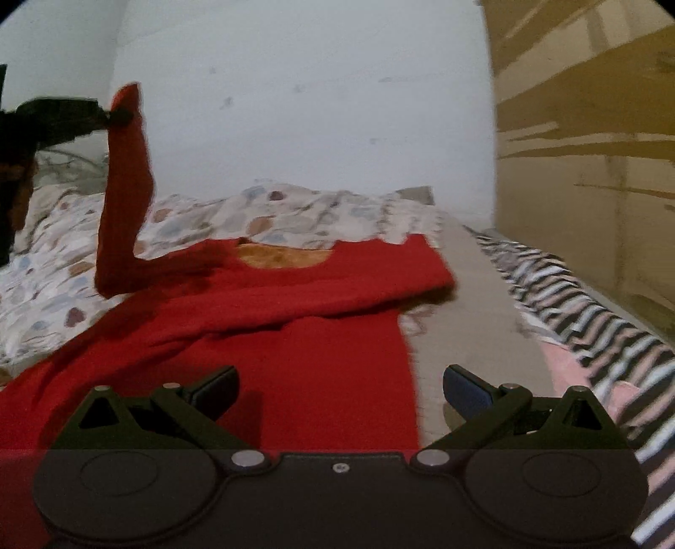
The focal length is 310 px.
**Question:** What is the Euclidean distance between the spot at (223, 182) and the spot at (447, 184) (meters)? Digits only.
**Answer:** 1.17

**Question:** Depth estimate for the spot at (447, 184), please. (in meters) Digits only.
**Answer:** 1.41

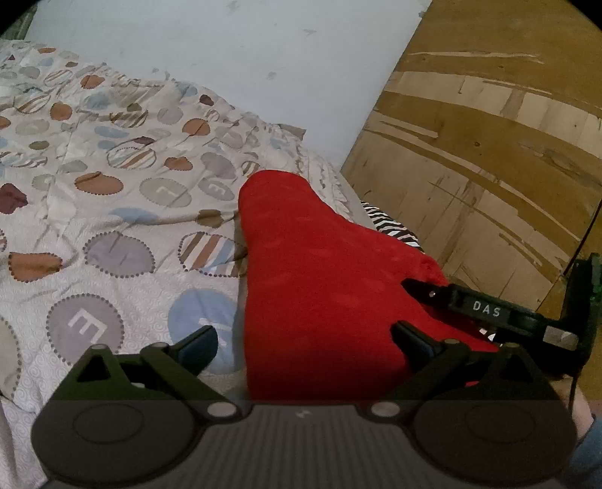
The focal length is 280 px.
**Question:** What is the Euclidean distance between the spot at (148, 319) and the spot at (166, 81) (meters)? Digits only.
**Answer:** 0.63

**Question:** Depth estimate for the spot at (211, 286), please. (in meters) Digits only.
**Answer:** 0.22

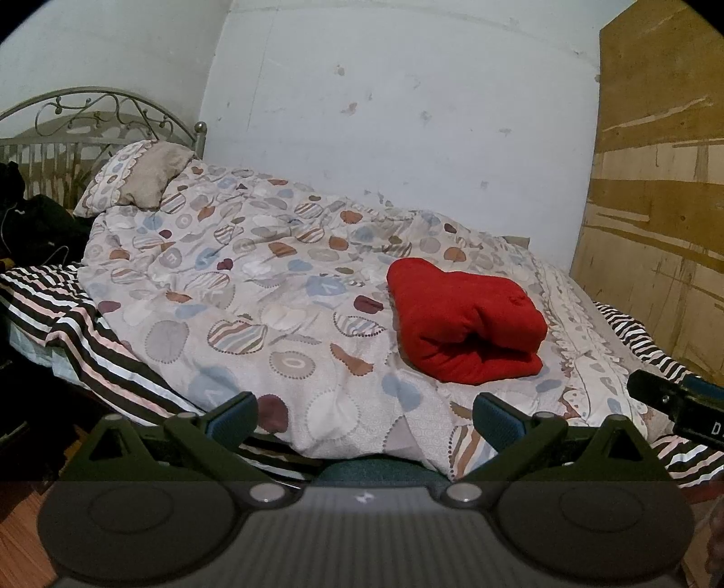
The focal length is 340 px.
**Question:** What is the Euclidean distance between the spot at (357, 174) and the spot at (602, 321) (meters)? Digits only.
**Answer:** 1.41

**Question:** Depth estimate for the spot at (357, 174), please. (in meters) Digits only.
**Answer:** 1.69

